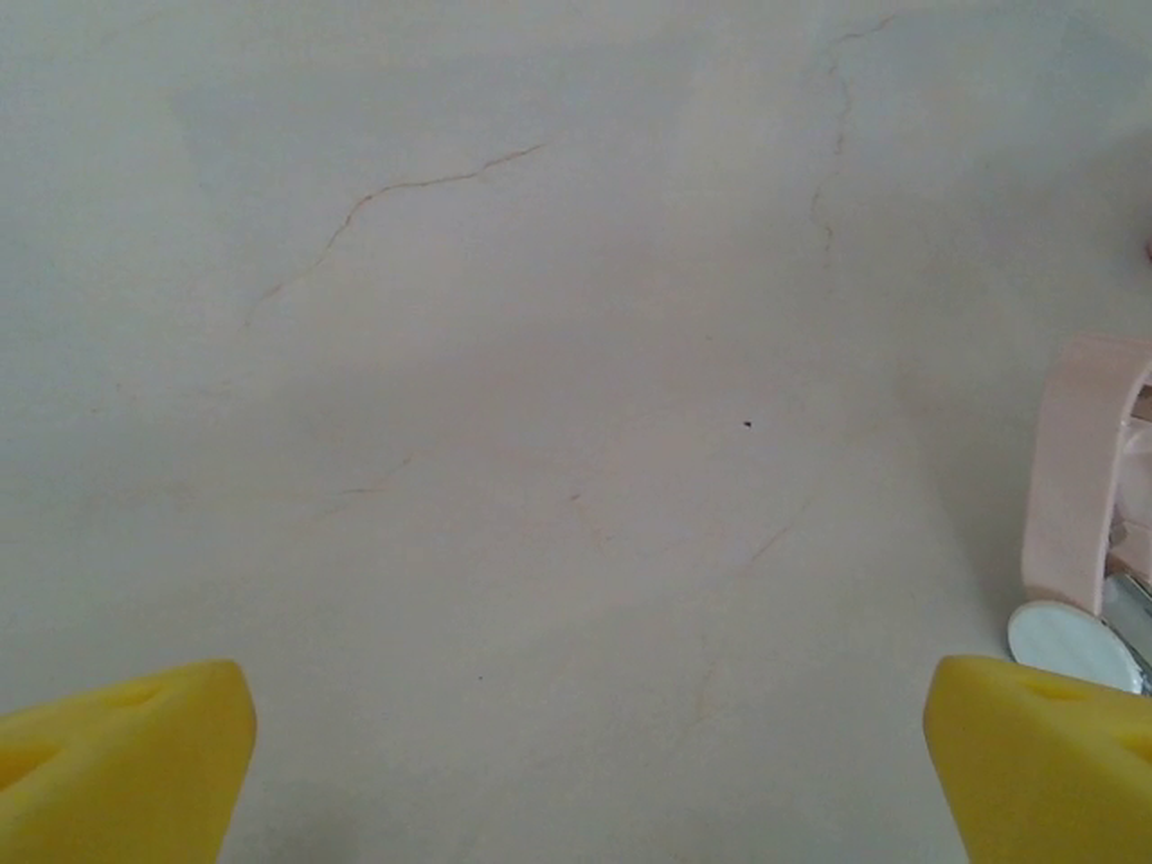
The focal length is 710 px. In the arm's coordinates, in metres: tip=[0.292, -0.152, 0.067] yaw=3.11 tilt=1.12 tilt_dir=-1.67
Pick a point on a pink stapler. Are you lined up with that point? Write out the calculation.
Pink stapler: pixel (1080, 468)
Where the gripper would land, going straight down: (554, 784)
Offset right in the image ≈ 0.095 m
Offset up in the image ≈ 0.045 m
Image right, in the arm's axes = (cos(yaw), sin(yaw)) = (cos(3.11), sin(3.11)) = (-1.000, 0.032)
Image up, in the arm's axes = (-sin(yaw), cos(yaw)) = (-0.032, -1.000)
Move = offset right · image right + offset up · image up = 0.095 · (-1.000, 0.032) + 0.045 · (-0.032, -1.000) = (-0.096, -0.042) m
Target = tip + move = (0.292, -0.152) + (-0.096, -0.042) = (0.196, -0.194) m
Distance to move = √((-0.096)² + (-0.042)²) = 0.105 m
Lined up (within 0.02 m)? 0.105 ≥ 0.02, so no
